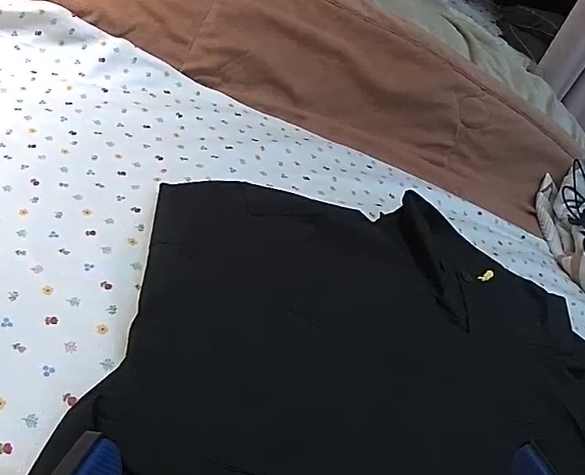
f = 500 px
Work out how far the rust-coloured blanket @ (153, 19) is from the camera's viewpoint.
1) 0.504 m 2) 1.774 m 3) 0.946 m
1
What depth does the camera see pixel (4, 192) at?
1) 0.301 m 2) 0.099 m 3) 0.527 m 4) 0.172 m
1
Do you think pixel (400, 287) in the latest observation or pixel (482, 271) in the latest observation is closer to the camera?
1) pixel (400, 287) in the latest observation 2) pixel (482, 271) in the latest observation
1
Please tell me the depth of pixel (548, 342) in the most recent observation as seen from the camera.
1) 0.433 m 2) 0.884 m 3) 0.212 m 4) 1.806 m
1
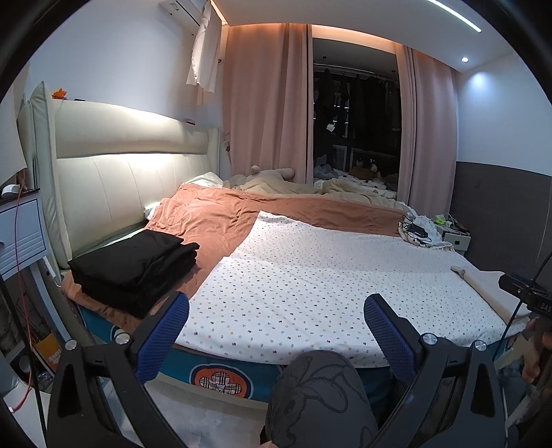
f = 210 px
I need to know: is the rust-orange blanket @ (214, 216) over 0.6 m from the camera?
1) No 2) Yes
2
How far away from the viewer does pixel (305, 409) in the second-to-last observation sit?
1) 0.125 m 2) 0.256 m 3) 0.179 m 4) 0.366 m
2
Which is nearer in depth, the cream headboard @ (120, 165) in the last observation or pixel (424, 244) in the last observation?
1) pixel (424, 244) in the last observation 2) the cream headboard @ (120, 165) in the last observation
2
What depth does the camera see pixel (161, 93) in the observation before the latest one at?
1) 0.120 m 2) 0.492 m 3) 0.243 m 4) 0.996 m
2
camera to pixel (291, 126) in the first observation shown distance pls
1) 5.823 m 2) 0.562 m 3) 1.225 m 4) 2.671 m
2
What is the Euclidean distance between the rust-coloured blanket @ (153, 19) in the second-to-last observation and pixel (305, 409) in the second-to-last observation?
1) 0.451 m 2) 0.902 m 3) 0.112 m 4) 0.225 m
1
